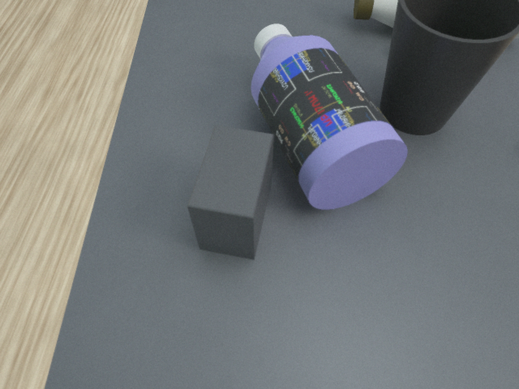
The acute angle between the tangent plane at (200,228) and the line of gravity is 0 deg.
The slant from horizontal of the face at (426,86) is 83 deg.
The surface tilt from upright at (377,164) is 0 deg.
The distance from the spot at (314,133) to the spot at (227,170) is 0.057 meters.
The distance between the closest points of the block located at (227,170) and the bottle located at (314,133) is 0.009 meters.
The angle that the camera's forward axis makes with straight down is 32 deg.
